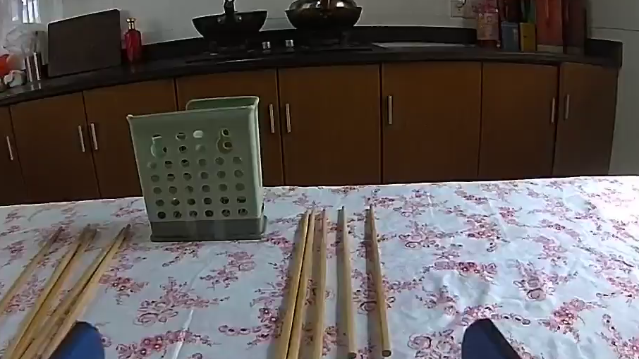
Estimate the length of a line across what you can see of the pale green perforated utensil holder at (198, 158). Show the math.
True span ≈ 13.1 cm
Opposite edges: (138, 174), (260, 167)
Span in pixels = sqrt((260 - 138)^2 + (174 - 167)^2) = 122 px
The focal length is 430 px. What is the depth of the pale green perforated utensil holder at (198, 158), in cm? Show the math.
Depth = focal length * true span / span in pixels = 430 * 13.1 / 122 = 46.2 cm
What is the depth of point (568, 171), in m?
1.661
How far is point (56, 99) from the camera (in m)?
1.533
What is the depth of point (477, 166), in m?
1.661
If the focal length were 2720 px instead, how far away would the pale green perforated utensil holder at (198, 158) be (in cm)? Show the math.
Depth = focal length * true span / span in pixels = 2720 * 13.1 / 122 = 292.1 cm
